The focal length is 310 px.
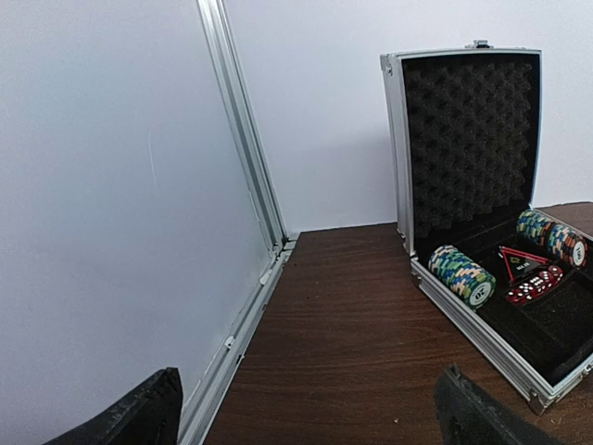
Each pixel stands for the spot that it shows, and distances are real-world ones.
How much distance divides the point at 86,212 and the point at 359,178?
376mm

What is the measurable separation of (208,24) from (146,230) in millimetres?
329

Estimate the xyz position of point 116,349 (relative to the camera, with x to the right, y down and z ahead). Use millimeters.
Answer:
(-156, 97, 213)

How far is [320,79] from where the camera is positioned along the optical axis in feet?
1.36

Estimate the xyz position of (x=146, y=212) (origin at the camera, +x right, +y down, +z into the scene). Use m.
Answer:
(-0.150, -0.018, 0.270)

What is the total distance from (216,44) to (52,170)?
32.9 cm

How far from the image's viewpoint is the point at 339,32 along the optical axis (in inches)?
14.86

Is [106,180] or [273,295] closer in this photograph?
[106,180]

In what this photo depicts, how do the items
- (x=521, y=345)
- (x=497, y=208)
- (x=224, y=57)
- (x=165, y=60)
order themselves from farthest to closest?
1. (x=224, y=57)
2. (x=497, y=208)
3. (x=165, y=60)
4. (x=521, y=345)

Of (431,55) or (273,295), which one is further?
(273,295)

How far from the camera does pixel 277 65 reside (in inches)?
16.54

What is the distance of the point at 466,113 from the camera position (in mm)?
263

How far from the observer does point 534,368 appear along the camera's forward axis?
0.564 ft

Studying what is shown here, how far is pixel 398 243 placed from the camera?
0.42 metres

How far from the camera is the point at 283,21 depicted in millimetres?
385

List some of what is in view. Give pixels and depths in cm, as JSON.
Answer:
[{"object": "chips", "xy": [462, 274], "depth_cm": 26.5}]

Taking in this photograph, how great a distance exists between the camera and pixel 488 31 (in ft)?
1.05

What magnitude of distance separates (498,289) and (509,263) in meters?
0.05
